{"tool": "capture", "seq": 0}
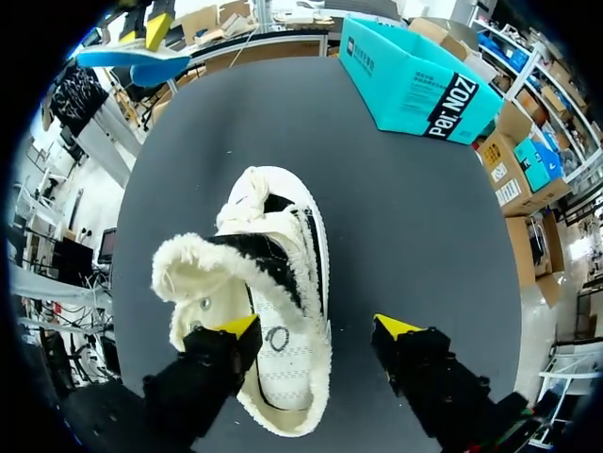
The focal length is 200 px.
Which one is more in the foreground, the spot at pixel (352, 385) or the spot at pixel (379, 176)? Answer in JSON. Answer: {"value": "spot at pixel (352, 385)"}
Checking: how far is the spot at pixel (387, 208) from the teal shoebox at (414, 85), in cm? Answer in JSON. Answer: {"value_cm": 17.9}
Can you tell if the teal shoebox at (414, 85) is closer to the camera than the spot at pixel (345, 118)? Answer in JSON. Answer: {"value": true}
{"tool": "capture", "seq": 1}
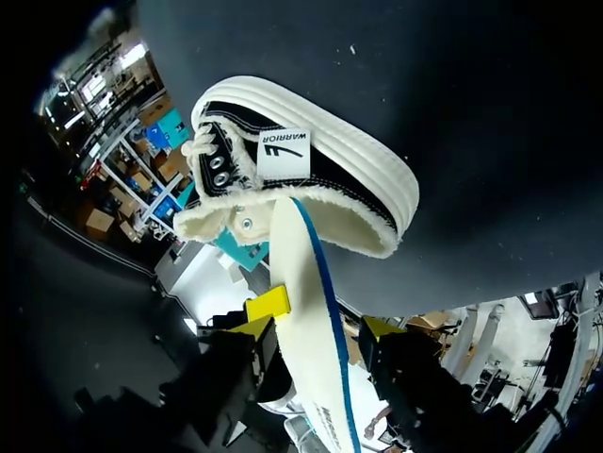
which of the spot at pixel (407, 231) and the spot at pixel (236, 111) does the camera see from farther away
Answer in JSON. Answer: {"value": "spot at pixel (407, 231)"}
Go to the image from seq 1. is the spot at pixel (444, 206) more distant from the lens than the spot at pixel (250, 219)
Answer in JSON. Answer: {"value": false}
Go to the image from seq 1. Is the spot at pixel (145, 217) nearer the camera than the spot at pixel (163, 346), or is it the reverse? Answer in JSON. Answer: {"value": "spot at pixel (145, 217)"}
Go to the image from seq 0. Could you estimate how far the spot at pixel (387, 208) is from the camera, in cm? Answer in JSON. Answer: {"value_cm": 23.1}
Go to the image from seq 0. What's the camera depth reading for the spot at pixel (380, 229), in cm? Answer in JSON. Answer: {"value_cm": 22.2}
